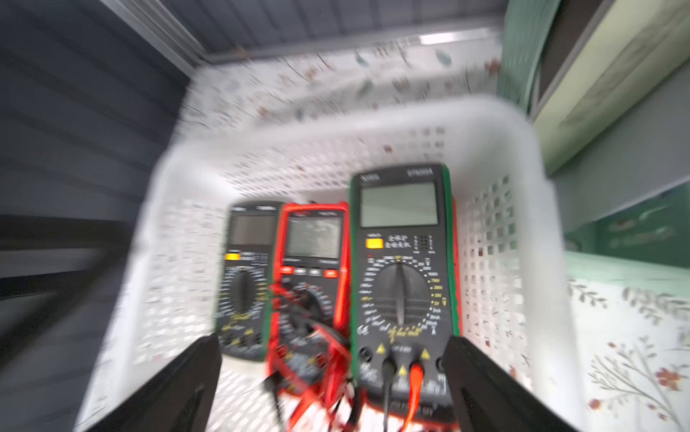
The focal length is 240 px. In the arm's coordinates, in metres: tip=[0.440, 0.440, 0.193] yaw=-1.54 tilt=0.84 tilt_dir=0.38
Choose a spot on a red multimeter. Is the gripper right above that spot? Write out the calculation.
Red multimeter: at (307, 357)
Going straight down, the gripper lands at: (385, 322)
Gap right in the image ≈ -0.079 m
Gap up in the image ≈ -0.033 m
Image right, in the arm's axes = (cos(yaw), sin(yaw)) = (cos(-1.54), sin(-1.54)) = (0.031, -1.000)
Image up, in the arm's axes = (-sin(yaw), cos(yaw)) = (1.000, 0.031)
Move = gap right × image right + gap up × image up = -0.079 × (0.031, -1.000) + (-0.033) × (1.000, 0.031) = (-0.035, 0.078) m
Goal = tip + move = (0.440, 0.440) + (-0.035, 0.078) = (0.405, 0.518) m
Distance to move = √((-0.035)² + 0.078²) = 0.085 m
Lined up (within 0.02 m)? 0.085 ≥ 0.02, so no
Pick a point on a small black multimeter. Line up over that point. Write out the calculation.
Small black multimeter: at (243, 317)
Going straight down, the gripper lands at: (385, 322)
Gap right in the image ≈ -0.167 m
Gap up in the image ≈ -0.004 m
Image right, in the arm's axes = (cos(yaw), sin(yaw)) = (cos(-1.54), sin(-1.54)) = (0.031, -1.000)
Image up, in the arm's axes = (-sin(yaw), cos(yaw)) = (1.000, 0.031)
Move = gap right × image right + gap up × image up = -0.167 × (0.031, -1.000) + (-0.004) × (1.000, 0.031) = (-0.009, 0.167) m
Goal = tip + move = (0.440, 0.440) + (-0.009, 0.167) = (0.431, 0.607) m
Distance to move = √((-0.009)² + 0.167²) = 0.167 m
Lined up before the move (within 0.02 m)? 0.167 ≥ 0.02, so no
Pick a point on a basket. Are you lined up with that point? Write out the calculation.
Basket: at (298, 162)
Going straight down, the gripper lands at: (385, 322)
Gap right in the image ≈ -0.084 m
Gap up in the image ≈ 0.145 m
Image right, in the arm's axes = (cos(yaw), sin(yaw)) = (cos(-1.54), sin(-1.54)) = (0.031, -1.000)
Image up, in the arm's axes = (-sin(yaw), cos(yaw)) = (1.000, 0.031)
Move = gap right × image right + gap up × image up = -0.084 × (0.031, -1.000) + 0.145 × (1.000, 0.031) = (0.142, 0.088) m
Goal = tip + move = (0.440, 0.440) + (0.142, 0.088) = (0.582, 0.528) m
Distance to move = √(0.142² + 0.088²) = 0.167 m
Lined up (within 0.02 m)? 0.167 ≥ 0.02, so no
